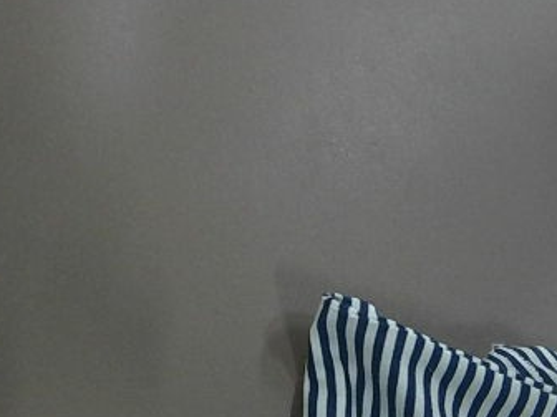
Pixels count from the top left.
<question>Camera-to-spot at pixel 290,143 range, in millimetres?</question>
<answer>283 mm</answer>
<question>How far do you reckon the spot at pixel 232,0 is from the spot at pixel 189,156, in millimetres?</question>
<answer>68 mm</answer>
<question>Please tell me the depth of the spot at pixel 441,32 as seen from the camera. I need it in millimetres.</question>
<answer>329 mm</answer>
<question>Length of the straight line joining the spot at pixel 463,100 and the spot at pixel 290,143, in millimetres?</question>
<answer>85 mm</answer>
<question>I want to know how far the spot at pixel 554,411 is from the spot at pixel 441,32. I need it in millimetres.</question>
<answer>159 mm</answer>
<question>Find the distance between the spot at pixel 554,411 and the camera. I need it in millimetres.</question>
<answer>287 mm</answer>
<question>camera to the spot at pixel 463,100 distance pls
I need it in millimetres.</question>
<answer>322 mm</answer>
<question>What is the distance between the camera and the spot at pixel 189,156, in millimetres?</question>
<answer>266 mm</answer>
